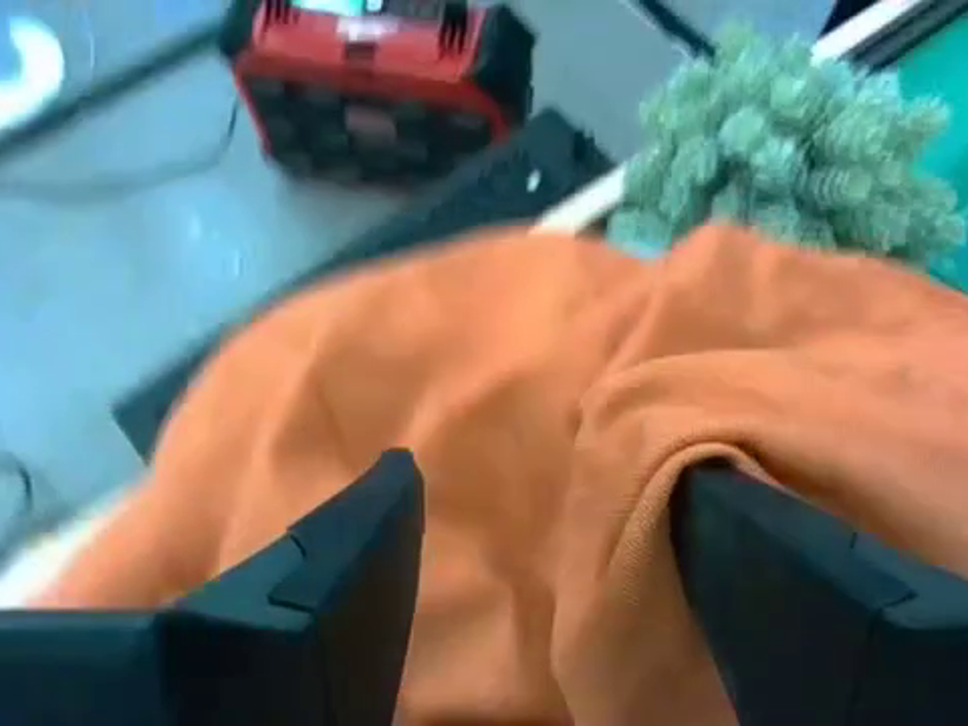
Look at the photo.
1. Which side would I find the small green plant on relative to my fingers, left or right?
Right, as far as I can tell.
2. Along the hand's up/down axis, how far is the small green plant from the gripper's pointing line? In centimetres, please.
Approximately 5.4 centimetres up.
3. Distance the end effector must still advance to draw even with the small green plant? In centimetres, please.
Around 17.2 centimetres to go.
